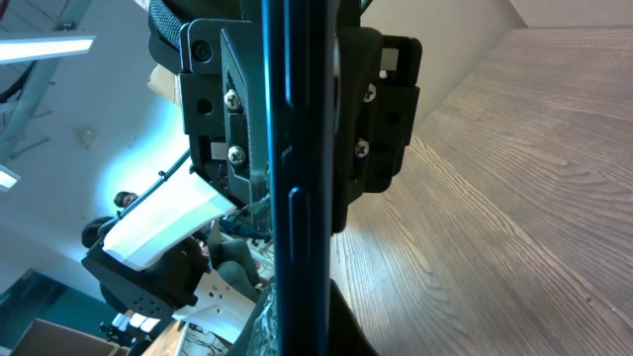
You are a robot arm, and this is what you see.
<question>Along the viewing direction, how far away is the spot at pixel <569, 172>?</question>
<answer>19.2 inches</answer>
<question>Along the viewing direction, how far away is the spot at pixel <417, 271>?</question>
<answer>24.2 inches</answer>
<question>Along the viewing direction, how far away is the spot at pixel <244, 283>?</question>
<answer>74.3 inches</answer>
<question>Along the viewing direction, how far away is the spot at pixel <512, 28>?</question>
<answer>33.7 inches</answer>
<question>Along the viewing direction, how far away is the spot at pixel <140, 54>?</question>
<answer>127.6 inches</answer>
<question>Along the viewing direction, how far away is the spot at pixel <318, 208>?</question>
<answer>2.2 inches</answer>
